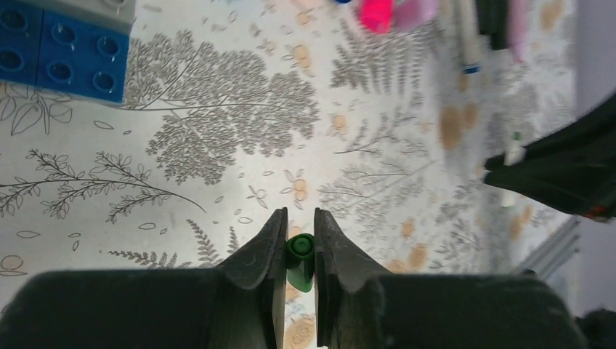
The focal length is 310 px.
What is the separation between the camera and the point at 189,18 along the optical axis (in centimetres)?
18.1

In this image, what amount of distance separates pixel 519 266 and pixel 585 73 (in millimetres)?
352

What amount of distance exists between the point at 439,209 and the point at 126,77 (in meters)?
0.307

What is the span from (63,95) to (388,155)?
0.773 ft

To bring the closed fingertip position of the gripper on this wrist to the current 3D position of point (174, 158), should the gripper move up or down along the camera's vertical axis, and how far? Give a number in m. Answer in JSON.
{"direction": "up", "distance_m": 0.030}

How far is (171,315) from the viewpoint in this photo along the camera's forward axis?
31 millimetres

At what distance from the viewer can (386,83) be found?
0.900 feet

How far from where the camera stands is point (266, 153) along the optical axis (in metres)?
0.216

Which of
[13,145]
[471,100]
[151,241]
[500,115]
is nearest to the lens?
[13,145]

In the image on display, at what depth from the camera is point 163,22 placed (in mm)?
173

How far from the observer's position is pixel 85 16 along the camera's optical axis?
13.0 centimetres

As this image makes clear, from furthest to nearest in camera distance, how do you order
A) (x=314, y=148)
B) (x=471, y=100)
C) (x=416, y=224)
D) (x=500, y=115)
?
(x=500, y=115) → (x=471, y=100) → (x=416, y=224) → (x=314, y=148)

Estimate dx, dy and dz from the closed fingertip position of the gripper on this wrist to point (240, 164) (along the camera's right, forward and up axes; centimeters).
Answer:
(-4.4, 5.7, 2.7)

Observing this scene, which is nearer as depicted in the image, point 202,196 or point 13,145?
point 13,145

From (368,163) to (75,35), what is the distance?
0.211 meters

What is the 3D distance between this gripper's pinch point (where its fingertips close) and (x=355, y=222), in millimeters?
128

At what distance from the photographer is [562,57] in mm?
486

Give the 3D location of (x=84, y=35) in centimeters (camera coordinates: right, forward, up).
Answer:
(-10.1, 13.8, 6.3)

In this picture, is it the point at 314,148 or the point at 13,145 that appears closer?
the point at 13,145

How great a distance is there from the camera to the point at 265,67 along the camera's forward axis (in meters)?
0.210

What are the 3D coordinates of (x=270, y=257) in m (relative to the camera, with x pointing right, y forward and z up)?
(-0.011, 0.088, -0.022)

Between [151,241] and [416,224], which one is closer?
[151,241]

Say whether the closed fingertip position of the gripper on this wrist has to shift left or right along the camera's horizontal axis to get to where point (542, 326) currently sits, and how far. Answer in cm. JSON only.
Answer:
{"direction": "right", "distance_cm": 2.5}

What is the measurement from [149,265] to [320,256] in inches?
5.29

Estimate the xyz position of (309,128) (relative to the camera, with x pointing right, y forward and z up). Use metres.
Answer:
(0.000, 0.234, 0.037)

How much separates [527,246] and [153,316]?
0.571 m

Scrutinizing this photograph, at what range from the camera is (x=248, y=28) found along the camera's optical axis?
0.660 ft
